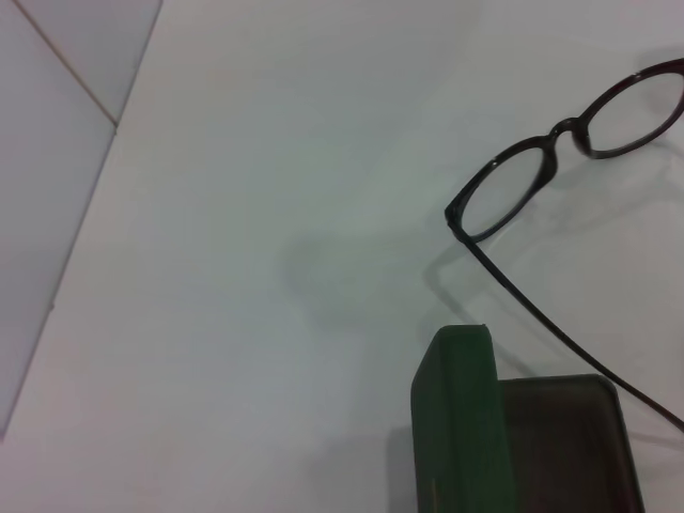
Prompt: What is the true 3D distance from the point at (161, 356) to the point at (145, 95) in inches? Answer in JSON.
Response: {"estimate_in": 7.9}

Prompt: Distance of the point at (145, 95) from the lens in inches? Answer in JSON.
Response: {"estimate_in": 18.0}

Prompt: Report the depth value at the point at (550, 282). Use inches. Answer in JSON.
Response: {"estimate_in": 12.4}

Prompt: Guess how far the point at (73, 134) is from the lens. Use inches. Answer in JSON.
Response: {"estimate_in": 15.9}

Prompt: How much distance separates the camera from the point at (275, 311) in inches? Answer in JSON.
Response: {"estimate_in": 13.7}

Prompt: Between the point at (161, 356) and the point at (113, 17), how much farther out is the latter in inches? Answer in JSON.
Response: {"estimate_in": 3.7}

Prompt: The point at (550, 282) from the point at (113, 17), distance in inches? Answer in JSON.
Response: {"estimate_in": 13.1}

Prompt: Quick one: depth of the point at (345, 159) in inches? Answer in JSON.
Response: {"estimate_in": 15.2}

